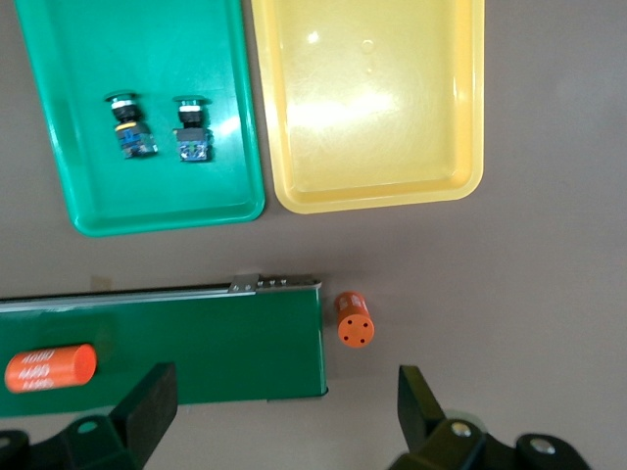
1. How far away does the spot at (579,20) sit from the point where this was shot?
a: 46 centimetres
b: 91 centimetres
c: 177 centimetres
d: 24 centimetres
a: 46 centimetres
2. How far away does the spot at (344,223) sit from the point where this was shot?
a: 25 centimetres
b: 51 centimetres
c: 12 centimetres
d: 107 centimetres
b: 51 centimetres
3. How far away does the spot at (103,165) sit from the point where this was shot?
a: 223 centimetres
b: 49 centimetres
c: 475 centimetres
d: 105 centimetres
b: 49 centimetres
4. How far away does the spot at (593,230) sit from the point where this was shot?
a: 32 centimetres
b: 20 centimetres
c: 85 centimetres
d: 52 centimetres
d: 52 centimetres
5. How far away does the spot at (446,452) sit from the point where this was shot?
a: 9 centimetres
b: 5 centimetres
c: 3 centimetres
a: 9 centimetres
